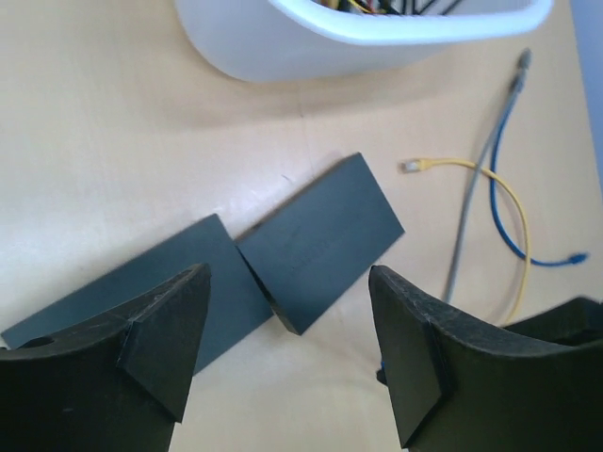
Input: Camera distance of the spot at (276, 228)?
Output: The spot at (276, 228) sits about 316 mm away.
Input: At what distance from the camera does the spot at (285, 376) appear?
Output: 338 mm.
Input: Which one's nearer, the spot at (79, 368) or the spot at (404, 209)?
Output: That would be the spot at (79, 368).
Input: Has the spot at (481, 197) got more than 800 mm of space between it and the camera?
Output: Nope.
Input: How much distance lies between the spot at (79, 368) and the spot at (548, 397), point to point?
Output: Close to 72 mm.
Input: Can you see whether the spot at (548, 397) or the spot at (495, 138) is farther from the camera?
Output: The spot at (495, 138) is deeper.
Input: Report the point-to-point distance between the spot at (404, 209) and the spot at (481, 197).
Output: Approximately 143 mm.
